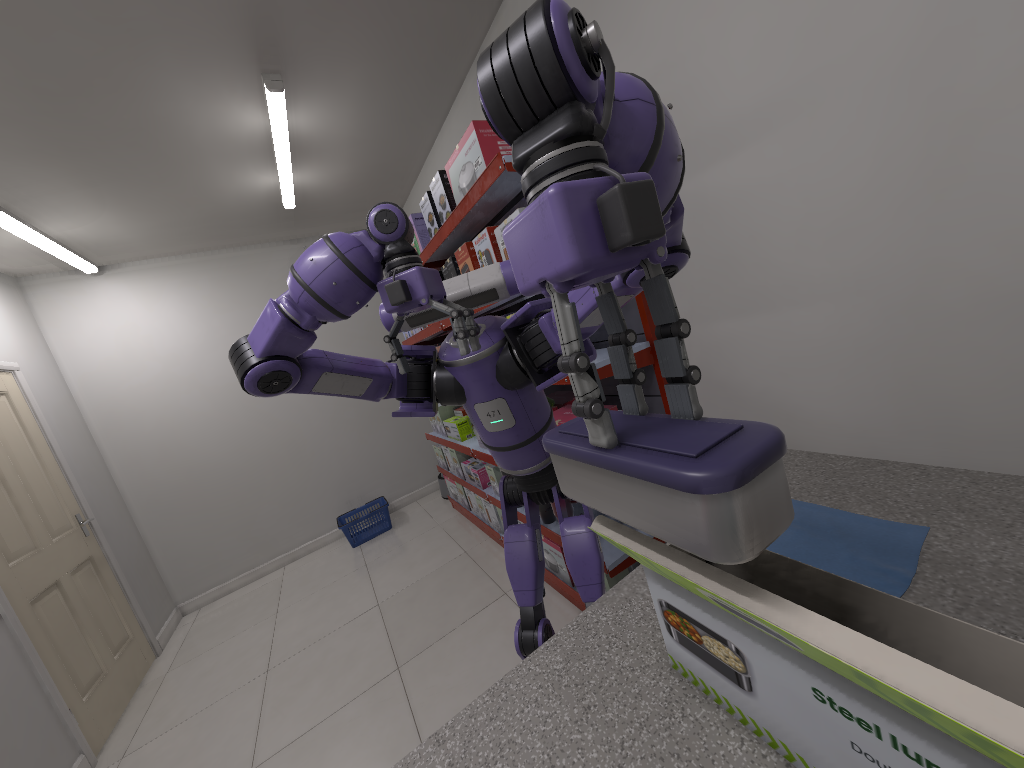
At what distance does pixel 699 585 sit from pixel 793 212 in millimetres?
1152

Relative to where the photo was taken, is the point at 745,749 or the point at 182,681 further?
the point at 182,681

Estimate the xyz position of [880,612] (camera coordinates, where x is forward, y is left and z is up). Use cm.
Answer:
(30.6, -30.3, -18.8)

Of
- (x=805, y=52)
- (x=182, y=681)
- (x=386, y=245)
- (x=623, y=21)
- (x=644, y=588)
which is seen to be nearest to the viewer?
(x=644, y=588)

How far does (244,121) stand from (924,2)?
2.448 metres

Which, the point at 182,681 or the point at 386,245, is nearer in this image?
the point at 386,245

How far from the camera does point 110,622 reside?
2.195 m

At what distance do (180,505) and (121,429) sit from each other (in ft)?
2.307

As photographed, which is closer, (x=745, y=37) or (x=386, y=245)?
(x=386, y=245)

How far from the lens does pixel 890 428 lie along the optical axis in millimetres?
991

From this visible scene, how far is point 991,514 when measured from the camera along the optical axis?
498 mm

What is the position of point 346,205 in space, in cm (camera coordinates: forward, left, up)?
(301.9, 134.3, 144.8)

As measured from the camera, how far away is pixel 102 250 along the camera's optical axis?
2.550 metres

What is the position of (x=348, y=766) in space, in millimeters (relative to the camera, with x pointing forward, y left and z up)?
(1372, 603, -1411)

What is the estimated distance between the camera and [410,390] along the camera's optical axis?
0.942 metres

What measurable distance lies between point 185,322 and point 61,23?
7.271ft

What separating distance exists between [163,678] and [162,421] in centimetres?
172.8

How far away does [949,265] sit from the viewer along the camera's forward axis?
32.01 inches

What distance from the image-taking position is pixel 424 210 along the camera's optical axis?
1.992 metres

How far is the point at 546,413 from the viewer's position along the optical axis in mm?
1036

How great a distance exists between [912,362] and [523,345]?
95.6cm

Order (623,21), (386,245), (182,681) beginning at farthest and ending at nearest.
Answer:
(182,681), (623,21), (386,245)

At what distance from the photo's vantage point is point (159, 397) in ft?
9.444
